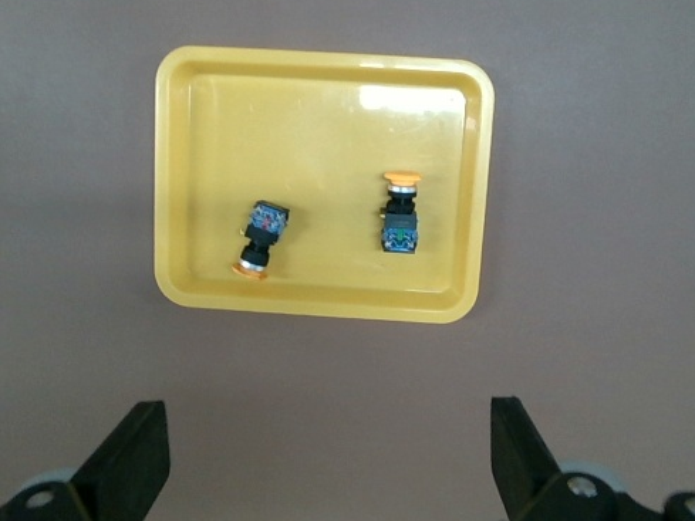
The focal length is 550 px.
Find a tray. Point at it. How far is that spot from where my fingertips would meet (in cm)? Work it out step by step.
Where the fingertips would meet: pixel (329, 408), depth ~ 16.4 cm
Tray: pixel (300, 131), depth ~ 56.7 cm
Forward = object depth - fingertip depth = 56.7 - 16.4 = 40.3 cm
Right of the fingertips ~ -5.6 cm
Down from the fingertips ~ -13.9 cm
Distance = sqrt(forward**2 + right**2 + down**2) = sqrt(40.3**2 + (-5.6)**2 + (-13.9)**2) = 43.0 cm
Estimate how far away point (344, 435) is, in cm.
60.8
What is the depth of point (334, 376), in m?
0.600
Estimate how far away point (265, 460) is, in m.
0.615
